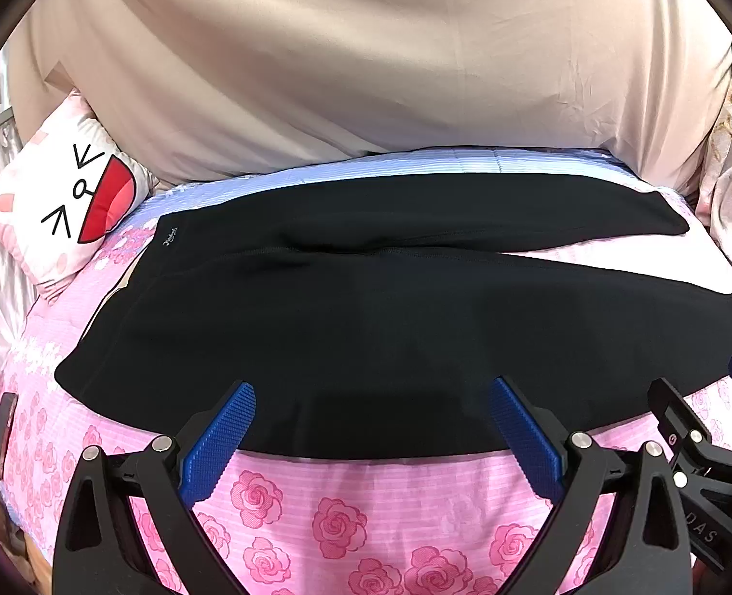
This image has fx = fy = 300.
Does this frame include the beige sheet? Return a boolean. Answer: true
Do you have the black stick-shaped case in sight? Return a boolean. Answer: false
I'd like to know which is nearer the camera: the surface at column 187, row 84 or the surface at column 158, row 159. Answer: The nearer one is the surface at column 187, row 84.
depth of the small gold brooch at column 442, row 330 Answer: I can't answer that: there isn't a small gold brooch in the photo.
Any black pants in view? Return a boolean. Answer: true
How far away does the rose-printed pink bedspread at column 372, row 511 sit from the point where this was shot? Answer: It's roughly 132 millimetres from the lens.
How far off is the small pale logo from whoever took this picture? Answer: Depth: 344 millimetres.
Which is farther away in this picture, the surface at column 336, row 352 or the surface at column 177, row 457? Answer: That's the surface at column 336, row 352.
